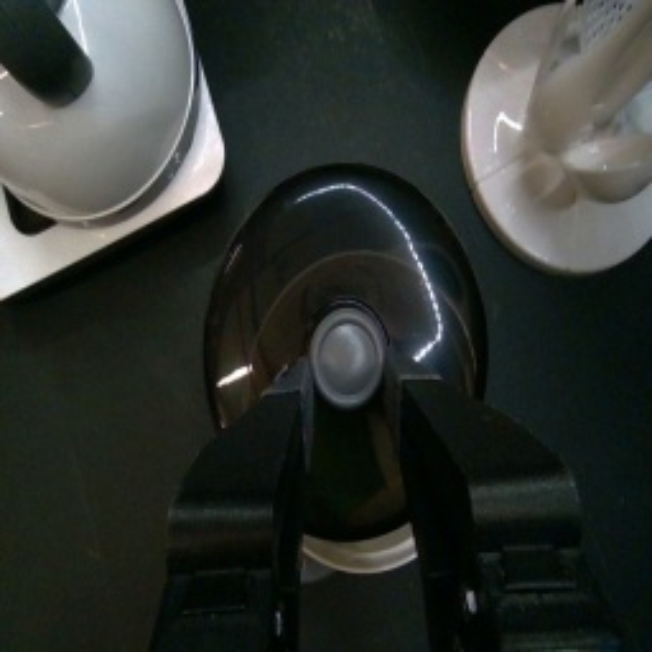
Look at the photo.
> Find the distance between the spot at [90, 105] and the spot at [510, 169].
Just about 22.7 cm.
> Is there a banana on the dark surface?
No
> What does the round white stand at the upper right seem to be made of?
Glossy plastic or ceramic
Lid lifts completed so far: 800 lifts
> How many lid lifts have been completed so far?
So far, 800 lid lifts have been completed.
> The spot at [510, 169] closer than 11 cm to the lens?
no
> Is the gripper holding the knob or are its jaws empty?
Holding the knob
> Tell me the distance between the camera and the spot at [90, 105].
Looks like 17.6 cm.
